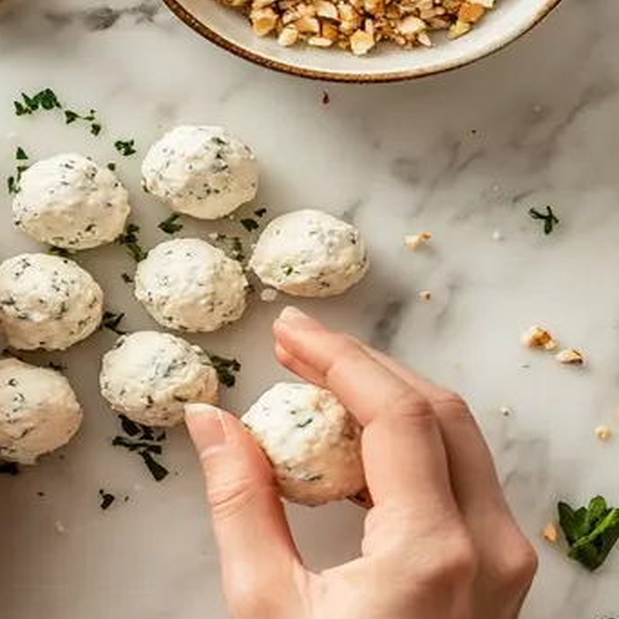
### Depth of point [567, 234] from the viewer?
It's roughly 57.7 cm from the lens.

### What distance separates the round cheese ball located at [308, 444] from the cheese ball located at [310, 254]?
Roughly 5.6 cm in a straight line.

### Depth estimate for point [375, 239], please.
I'd estimate 57.7 cm.

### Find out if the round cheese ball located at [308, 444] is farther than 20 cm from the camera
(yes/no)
Yes

